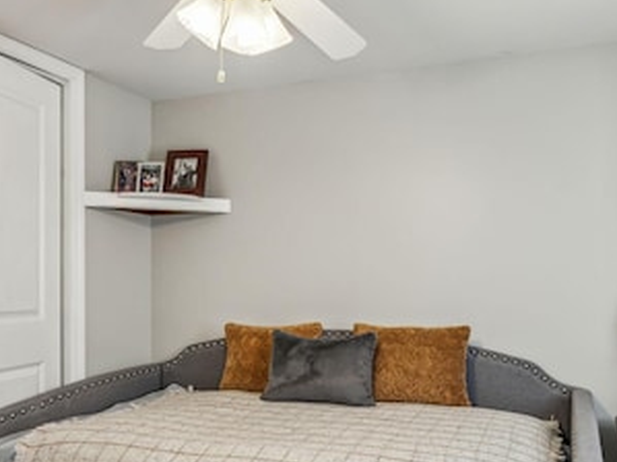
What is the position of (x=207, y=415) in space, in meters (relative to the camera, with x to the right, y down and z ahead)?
(-0.40, 0.74, 2.28)

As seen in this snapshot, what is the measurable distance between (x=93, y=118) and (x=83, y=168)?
29 cm

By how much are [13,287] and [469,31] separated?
2.22m

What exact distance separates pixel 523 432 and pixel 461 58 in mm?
1703

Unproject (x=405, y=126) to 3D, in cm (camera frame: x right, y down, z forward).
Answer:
(48, -50, 291)

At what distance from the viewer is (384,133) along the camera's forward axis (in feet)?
9.66

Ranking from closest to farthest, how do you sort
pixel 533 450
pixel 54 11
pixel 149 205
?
1. pixel 533 450
2. pixel 54 11
3. pixel 149 205

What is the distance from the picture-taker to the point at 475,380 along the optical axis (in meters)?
2.55

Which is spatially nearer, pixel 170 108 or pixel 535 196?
pixel 535 196

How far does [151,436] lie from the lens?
6.45ft

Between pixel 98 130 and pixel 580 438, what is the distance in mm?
2646

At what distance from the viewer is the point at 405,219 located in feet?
9.39

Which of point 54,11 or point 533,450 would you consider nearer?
point 533,450

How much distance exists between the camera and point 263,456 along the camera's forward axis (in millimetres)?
1735

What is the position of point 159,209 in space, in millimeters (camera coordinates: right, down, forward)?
(-745, -96, 3052)

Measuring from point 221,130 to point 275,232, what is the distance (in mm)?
654

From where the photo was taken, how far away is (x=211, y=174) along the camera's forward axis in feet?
10.9

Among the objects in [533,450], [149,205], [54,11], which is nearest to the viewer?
[533,450]

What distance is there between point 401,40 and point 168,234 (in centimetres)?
168

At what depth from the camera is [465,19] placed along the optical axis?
237 cm

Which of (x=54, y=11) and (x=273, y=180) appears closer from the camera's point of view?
(x=54, y=11)

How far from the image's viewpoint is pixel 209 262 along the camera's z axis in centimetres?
328

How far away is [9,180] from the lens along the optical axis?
2.61 m
